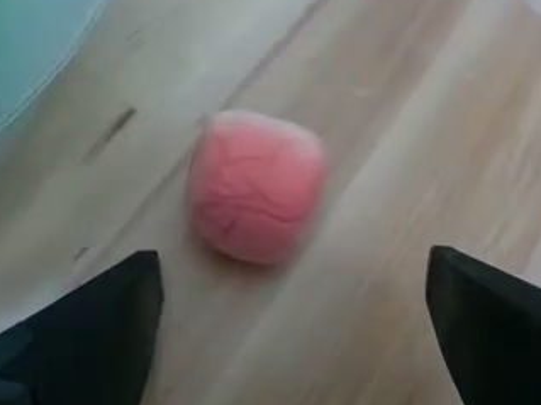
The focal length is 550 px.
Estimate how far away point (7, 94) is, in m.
0.078
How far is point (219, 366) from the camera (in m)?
0.107
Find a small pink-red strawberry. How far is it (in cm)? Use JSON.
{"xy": [258, 187], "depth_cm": 10.1}
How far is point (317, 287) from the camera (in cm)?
11.7
